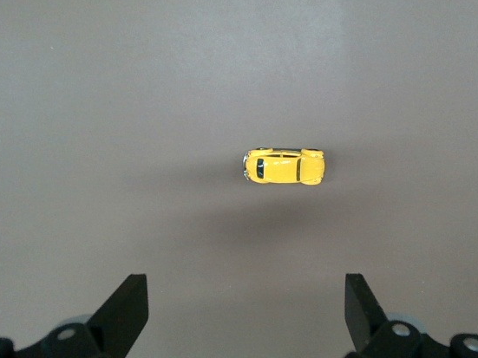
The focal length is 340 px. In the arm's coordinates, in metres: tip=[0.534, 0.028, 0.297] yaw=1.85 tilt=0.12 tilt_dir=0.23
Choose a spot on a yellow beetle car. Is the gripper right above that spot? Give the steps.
Yellow beetle car: at (264, 165)
Going straight down, the gripper lands at: (261, 157)
Gap right in the picture: about 0.004 m
Gap up in the picture: about -0.009 m
Picture right, in the arm's axes = (cos(yaw), sin(yaw)) = (cos(1.85), sin(1.85)) = (-0.276, 0.961)
Picture up, in the arm's axes = (-sin(yaw), cos(yaw)) = (-0.961, -0.276)
Move = gap right * picture right + gap up * picture up = 0.004 * (-0.276, 0.961) + (-0.009) * (-0.961, -0.276) = (0.008, 0.006) m
Goal = tip + move = (0.534, 0.028) + (0.008, 0.006) = (0.542, 0.034) m
Distance to move = sqrt(0.008^2 + 0.006^2) = 0.010 m
Lined up (within 0.02 m)? 0.010 < 0.02, so yes
